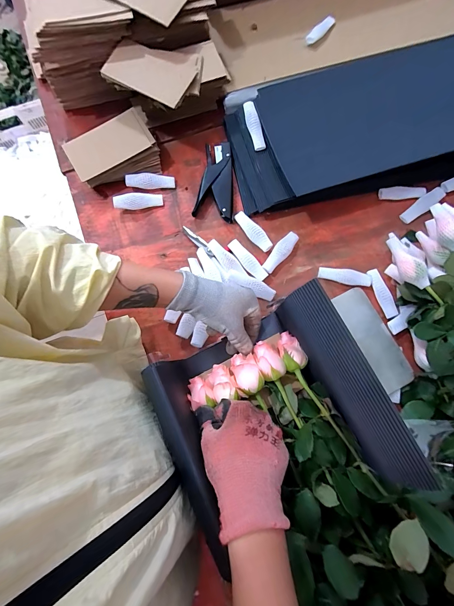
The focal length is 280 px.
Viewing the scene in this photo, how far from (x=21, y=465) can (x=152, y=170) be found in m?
0.51

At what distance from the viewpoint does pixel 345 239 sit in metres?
0.52

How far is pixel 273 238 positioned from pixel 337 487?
1.272 feet

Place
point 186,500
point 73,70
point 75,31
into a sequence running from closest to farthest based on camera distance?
point 186,500
point 75,31
point 73,70

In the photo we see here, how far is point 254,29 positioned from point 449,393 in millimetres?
786

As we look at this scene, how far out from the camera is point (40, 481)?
0.17 meters

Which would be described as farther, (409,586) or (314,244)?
(314,244)

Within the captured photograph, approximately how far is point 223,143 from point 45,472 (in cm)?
55.2

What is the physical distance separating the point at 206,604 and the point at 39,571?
1.265 ft

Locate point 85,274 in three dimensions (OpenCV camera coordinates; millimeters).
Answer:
(-145, -29, 286)

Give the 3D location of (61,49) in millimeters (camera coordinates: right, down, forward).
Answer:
(-280, -429, 471)

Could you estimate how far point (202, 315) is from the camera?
0.34 metres

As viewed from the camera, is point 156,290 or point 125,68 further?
point 125,68

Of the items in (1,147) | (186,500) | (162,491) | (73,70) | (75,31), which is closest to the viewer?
(162,491)

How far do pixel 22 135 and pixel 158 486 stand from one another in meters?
1.59

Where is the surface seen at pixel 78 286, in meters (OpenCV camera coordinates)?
(-0.150, -0.017, 0.280)

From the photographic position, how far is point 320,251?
510 millimetres

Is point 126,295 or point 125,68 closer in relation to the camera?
point 126,295

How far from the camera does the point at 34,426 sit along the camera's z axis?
0.627 feet

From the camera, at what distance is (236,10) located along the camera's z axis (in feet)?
1.96

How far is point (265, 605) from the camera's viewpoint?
205mm

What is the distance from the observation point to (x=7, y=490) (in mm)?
153

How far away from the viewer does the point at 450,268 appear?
14.27 inches
